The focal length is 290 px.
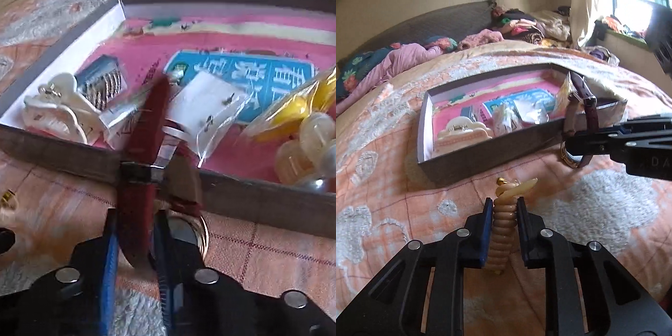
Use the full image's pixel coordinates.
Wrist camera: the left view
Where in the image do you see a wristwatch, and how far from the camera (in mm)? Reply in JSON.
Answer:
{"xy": [146, 158], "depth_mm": 91}

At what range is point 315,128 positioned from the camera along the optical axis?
122 millimetres

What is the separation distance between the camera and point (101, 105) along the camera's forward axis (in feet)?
0.66

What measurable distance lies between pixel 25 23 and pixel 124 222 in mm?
480

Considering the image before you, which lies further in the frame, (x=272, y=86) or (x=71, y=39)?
(x=71, y=39)

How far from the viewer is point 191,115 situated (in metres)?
0.17

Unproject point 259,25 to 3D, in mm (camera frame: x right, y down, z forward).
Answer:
(94, -138, 257)

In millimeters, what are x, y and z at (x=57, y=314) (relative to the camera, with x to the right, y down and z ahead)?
(-26, 37, 62)

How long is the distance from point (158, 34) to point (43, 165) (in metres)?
0.18

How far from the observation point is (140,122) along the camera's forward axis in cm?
9.5

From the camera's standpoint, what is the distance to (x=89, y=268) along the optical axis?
0.08 metres

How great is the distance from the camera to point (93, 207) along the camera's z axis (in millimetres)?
164

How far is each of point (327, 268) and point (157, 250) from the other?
0.09 meters

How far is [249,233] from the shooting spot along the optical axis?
0.463 ft

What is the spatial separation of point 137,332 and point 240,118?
139mm

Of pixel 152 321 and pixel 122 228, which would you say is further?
pixel 152 321

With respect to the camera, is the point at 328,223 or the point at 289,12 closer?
the point at 328,223

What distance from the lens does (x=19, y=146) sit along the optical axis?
181mm
